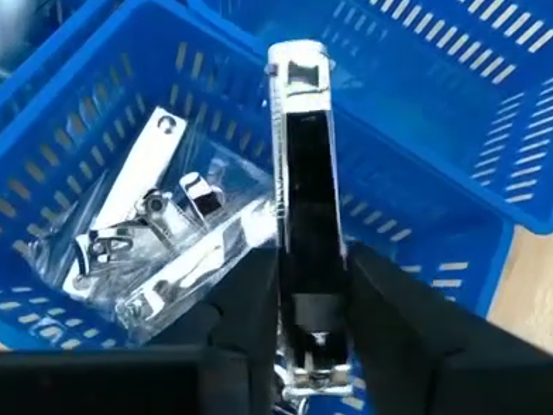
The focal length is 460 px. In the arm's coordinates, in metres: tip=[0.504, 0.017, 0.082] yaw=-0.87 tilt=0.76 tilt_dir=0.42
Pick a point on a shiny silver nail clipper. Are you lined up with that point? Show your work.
Shiny silver nail clipper: at (301, 160)
Going straight down, the gripper lands at: (309, 256)
Gap right in the image ≈ -0.008 m
Gap up in the image ≈ 0.017 m
Image right, in the arm's axes = (cos(yaw), sin(yaw)) = (cos(-0.87), sin(-0.87)) = (0.645, -0.764)
Image up, in the arm's axes = (-sin(yaw), cos(yaw)) = (0.764, 0.645)
Move = gap right × image right + gap up × image up = -0.008 × (0.645, -0.764) + 0.017 × (0.764, 0.645) = (0.008, 0.017) m
Goal = tip + move = (0.504, 0.017) + (0.008, 0.017) = (0.512, 0.034) m
Length of the move = √(0.008² + 0.017²) = 0.019 m
Lined up (within 0.02 m)? 0.019 < 0.02, so yes
